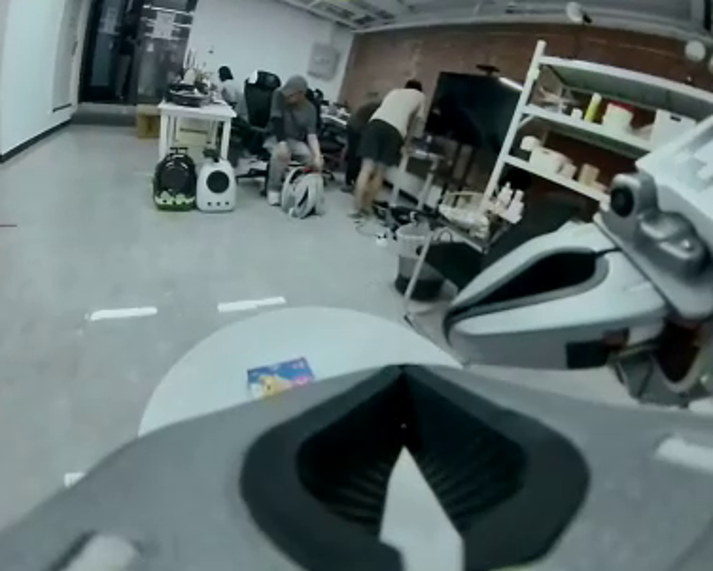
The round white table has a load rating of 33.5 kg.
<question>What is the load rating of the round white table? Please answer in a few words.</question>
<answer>33.5 kg</answer>
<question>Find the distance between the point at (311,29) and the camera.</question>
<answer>around 4.01 m</answer>
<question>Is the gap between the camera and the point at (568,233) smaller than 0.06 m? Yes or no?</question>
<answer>no</answer>
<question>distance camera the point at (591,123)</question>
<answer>around 1.29 m</answer>
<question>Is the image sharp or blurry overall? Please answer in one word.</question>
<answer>Blurry</answer>
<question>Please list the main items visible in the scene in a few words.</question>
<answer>Gripper, round table, people, shelves, backpacks, bin, screen</answer>
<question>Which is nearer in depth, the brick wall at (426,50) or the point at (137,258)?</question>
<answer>the point at (137,258)</answer>
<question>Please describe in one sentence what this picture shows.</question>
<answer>A robotic gripper is seen close up in front of a round white table, with several people, a white shelving unit and a brick wall in the room behind it.</answer>
